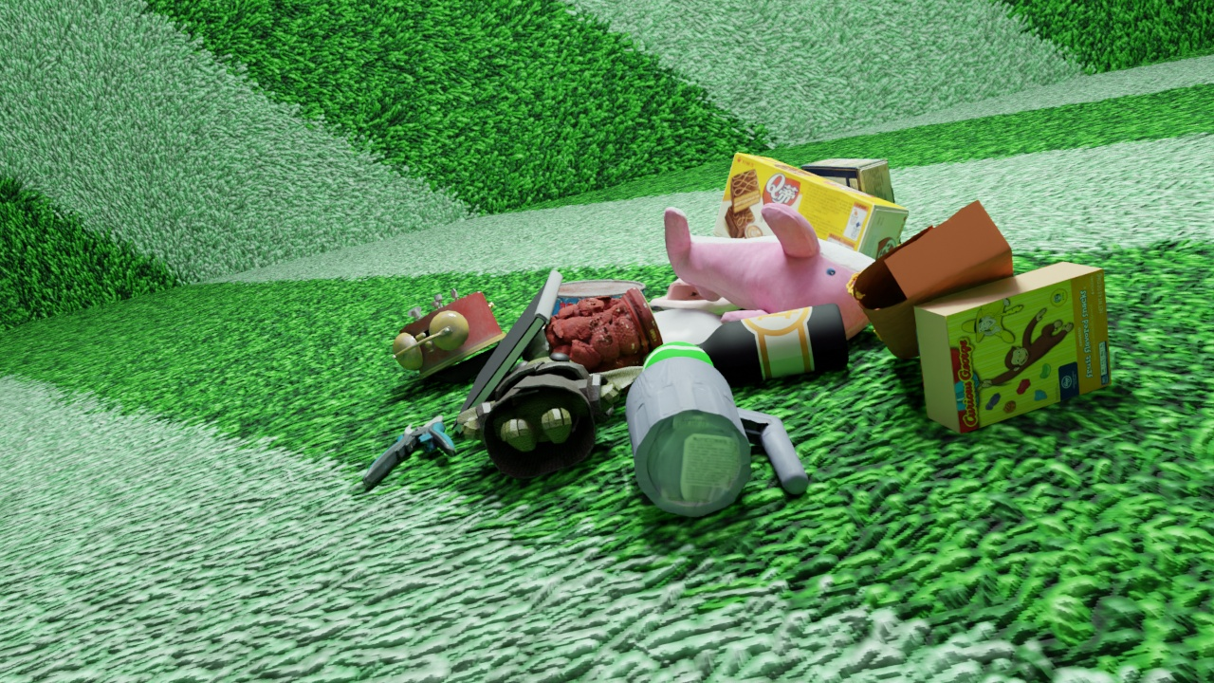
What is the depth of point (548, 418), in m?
0.714
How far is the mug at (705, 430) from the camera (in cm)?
62.2
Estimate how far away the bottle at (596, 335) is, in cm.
86.0
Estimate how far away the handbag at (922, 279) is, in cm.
69.8
